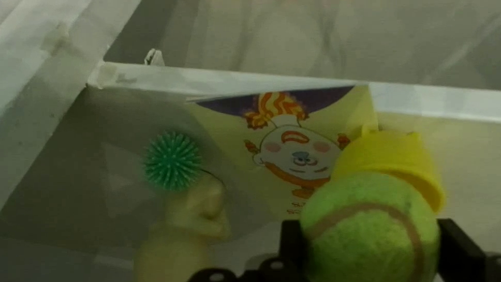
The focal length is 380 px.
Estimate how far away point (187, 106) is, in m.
0.213
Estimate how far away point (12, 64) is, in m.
0.195
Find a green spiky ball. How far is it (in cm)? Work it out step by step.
Location: (173, 161)
Opposite edges: (155, 185), (190, 136)
Span in the image = √((190 − 155)² + (185 − 136)²) = 60 px
Physical span ≈ 3.8 cm
Distance = focal length × physical span ÷ span in the image = 380 × 3.8 ÷ 60 = 24.1 cm
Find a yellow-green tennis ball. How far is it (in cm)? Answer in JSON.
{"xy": [370, 253], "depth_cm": 14.1}
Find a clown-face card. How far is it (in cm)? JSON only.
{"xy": [297, 150], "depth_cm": 22.9}
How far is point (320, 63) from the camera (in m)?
0.522
